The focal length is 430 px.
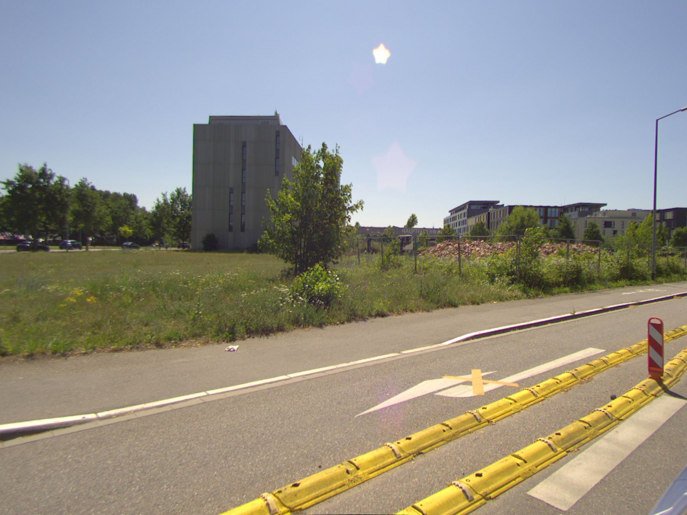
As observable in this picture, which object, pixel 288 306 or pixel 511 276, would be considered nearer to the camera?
pixel 288 306

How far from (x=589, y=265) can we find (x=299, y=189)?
484 inches

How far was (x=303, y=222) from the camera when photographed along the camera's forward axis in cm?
1652

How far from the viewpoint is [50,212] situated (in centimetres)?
5286

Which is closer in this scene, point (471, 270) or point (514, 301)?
point (514, 301)

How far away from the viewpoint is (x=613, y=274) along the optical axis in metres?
19.1

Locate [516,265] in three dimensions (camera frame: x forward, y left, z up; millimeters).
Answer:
(14522, -5997, -268)

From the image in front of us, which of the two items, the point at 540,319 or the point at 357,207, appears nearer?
the point at 540,319

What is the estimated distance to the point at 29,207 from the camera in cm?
5059

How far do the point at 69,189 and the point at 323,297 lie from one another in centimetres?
5823

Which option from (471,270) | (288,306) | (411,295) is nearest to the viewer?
(288,306)

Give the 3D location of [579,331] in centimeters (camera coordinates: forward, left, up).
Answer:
(806, -455, -138)

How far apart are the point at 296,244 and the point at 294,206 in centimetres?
265

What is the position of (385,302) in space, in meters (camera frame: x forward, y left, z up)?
(9.84, -0.98, -1.00)

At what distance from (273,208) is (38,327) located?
35.6 ft

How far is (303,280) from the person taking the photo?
9449 mm

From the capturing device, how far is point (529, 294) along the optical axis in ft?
43.7

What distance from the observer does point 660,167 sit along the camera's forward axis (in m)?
21.4

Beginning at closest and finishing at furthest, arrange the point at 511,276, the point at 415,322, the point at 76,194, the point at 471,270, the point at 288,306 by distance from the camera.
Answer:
the point at 288,306
the point at 415,322
the point at 511,276
the point at 471,270
the point at 76,194

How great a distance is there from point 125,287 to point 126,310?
2.69 metres

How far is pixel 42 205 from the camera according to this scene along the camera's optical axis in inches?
2046

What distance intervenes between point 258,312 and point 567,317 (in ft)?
23.3

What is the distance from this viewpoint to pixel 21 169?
52.8m
